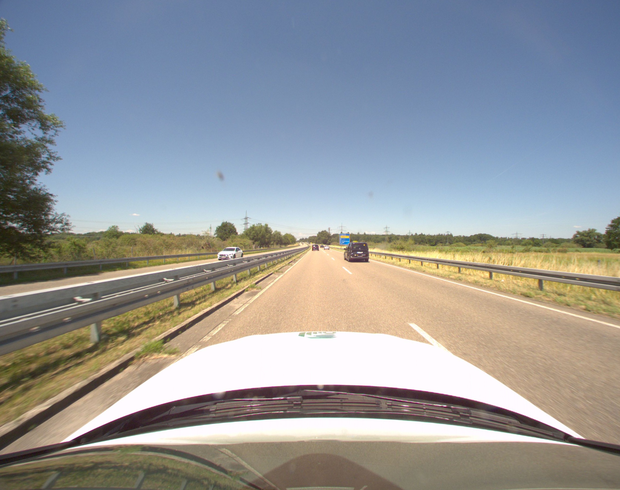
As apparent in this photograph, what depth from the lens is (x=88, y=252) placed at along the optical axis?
2705cm

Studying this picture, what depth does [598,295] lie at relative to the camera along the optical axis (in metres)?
5.68

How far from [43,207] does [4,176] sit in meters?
1.88

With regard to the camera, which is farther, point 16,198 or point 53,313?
point 16,198

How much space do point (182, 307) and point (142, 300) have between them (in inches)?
54.1

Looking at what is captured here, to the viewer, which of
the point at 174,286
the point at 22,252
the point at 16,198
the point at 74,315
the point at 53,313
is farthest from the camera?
the point at 22,252

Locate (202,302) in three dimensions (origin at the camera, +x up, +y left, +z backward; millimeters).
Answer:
(-1456, 2814, -5826)

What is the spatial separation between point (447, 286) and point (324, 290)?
4418 millimetres

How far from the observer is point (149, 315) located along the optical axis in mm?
4751

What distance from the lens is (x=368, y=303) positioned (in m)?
5.89

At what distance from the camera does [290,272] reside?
12.7 m

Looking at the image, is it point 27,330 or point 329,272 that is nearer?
point 27,330

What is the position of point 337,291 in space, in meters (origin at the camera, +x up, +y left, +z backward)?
(-1.55, -0.76, -7.55)

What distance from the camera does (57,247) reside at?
14.1m

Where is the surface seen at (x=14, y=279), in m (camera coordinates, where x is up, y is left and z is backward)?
(-1.56, 13.08, -10.12)

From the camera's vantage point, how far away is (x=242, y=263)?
1136cm

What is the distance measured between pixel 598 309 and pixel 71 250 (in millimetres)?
37334

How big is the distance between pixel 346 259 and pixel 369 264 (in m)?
5.43

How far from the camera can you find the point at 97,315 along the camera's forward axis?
3306 millimetres

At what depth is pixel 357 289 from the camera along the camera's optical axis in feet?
25.6

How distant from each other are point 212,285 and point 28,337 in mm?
5130

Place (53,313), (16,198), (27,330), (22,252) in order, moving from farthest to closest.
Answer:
1. (22,252)
2. (16,198)
3. (53,313)
4. (27,330)

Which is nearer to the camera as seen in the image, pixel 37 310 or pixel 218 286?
pixel 37 310
